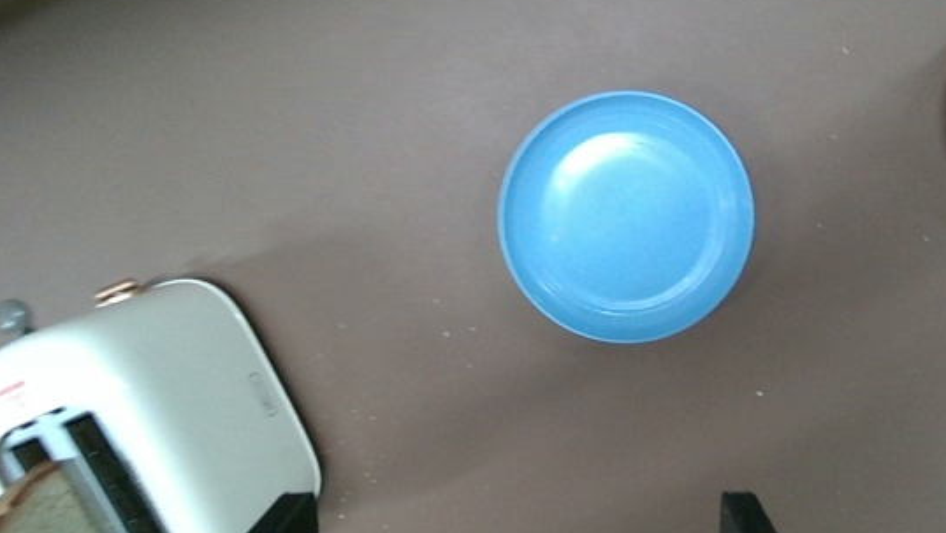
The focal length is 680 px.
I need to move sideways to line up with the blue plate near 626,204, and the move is 2 in to the right.
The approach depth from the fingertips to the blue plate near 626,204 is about 15 in.
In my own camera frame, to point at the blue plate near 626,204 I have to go up.
